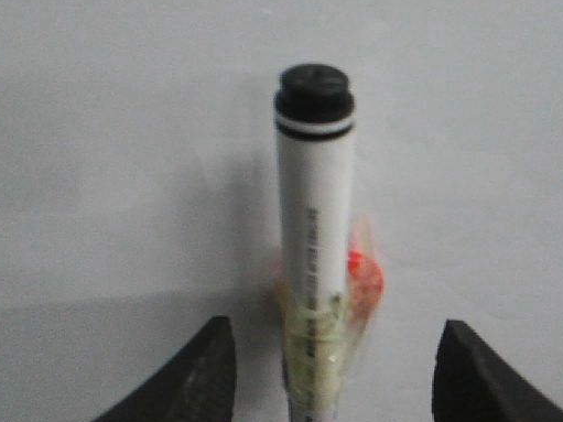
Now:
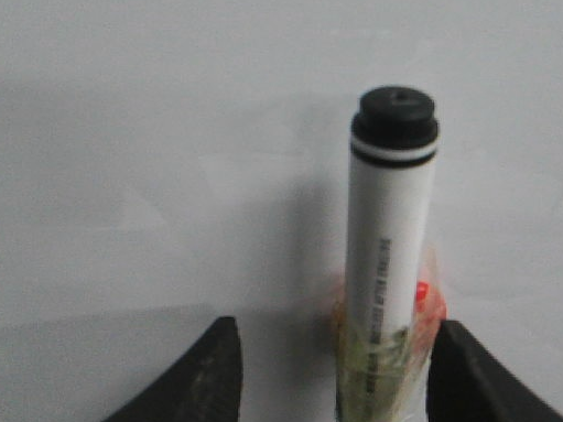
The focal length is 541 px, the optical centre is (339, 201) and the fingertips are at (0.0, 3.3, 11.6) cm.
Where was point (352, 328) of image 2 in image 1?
[291, 297]
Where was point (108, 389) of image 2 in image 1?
[69, 375]
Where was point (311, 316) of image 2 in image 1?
[254, 290]
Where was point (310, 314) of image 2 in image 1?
[253, 288]
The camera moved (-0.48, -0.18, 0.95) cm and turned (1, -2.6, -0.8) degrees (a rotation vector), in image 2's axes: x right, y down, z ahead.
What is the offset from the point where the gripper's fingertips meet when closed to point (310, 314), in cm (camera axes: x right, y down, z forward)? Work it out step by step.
Match in image 1: (253, 288)
Lens distortion: too large to triangulate
Estimated depth ≈ 13.8 cm
Right of the camera = (x - centre x) × depth / focal length = (310 - 339) × 13.8 / 541 = -0.7 cm
Down from the camera = (y - centre y) × depth / focal length = (314 - 201) × 13.8 / 541 = 2.9 cm
From the fingertips = (right, down, depth) - fingertips = (-0.7, 2.9, 13.8) - (0.0, 3.3, 11.6) = (-0.7, -0.4, 2.2) cm
Would closing now pinch that exact spot? no
